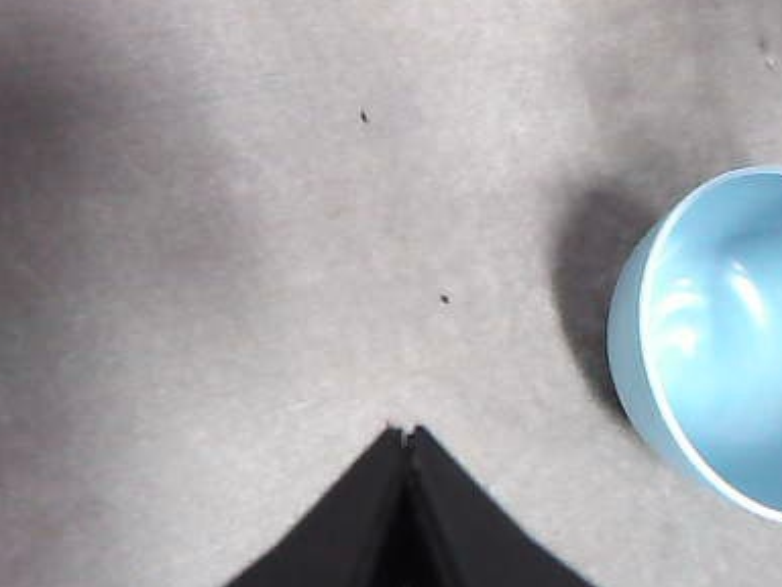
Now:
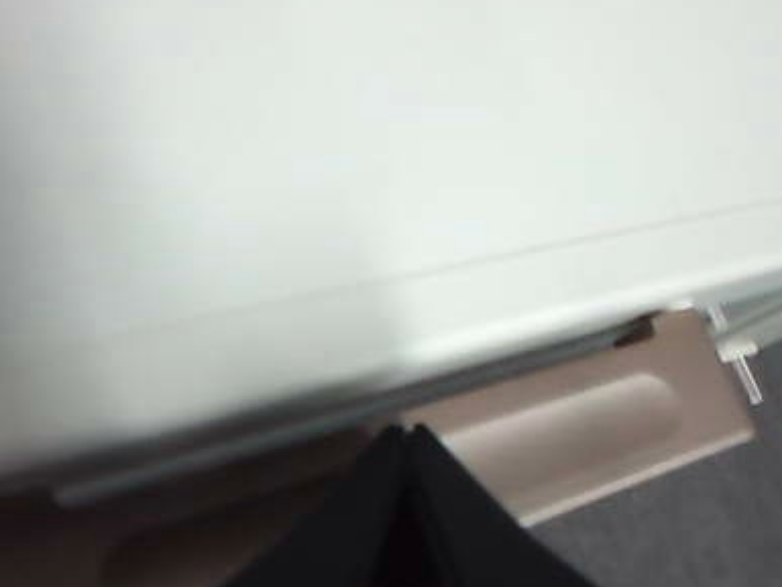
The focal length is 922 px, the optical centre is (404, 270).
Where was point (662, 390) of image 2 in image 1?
out of view
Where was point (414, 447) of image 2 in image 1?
on the gripper
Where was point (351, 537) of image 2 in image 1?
on the gripper
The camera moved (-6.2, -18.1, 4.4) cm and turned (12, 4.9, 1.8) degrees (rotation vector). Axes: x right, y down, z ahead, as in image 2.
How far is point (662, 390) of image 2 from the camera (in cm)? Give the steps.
Same point in image 1: out of view, so can't triangulate
Estimated depth ≈ 16.2 cm
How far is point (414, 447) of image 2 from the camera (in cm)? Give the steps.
Same point in image 1: it moves with the camera, so can't triangulate
Estimated depth ≈ 12.2 cm
